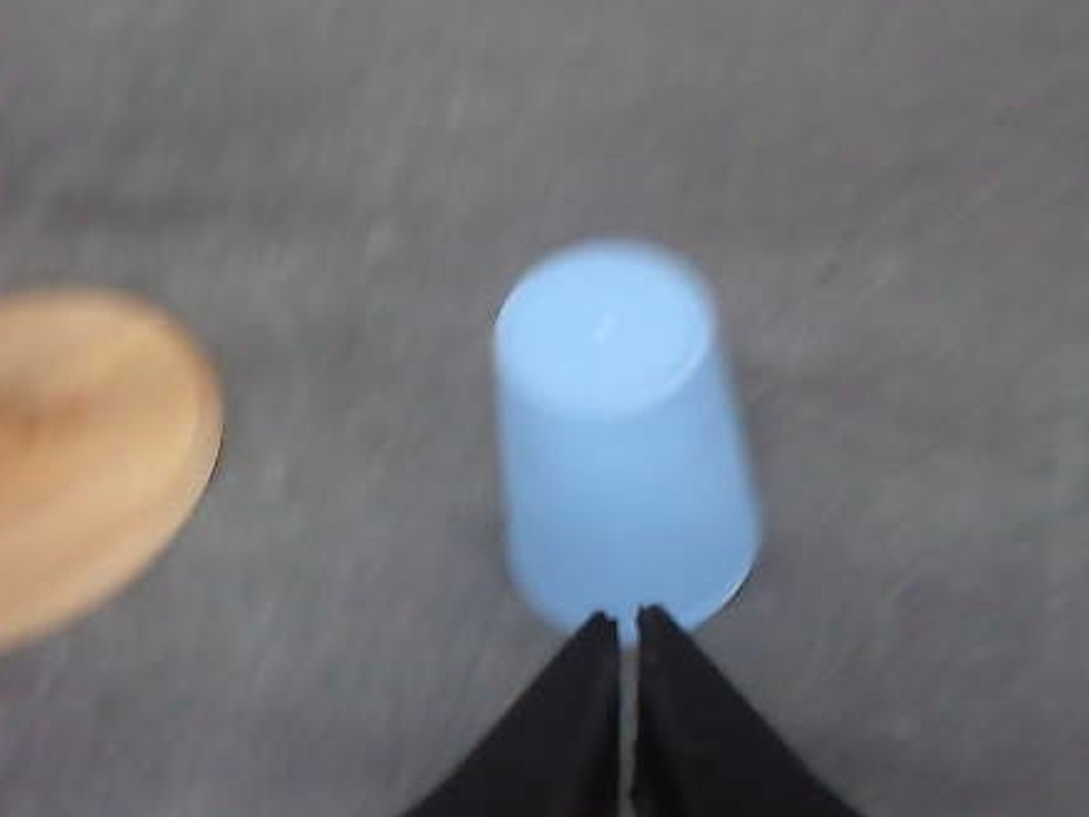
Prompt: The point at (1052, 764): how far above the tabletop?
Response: ~0.0cm

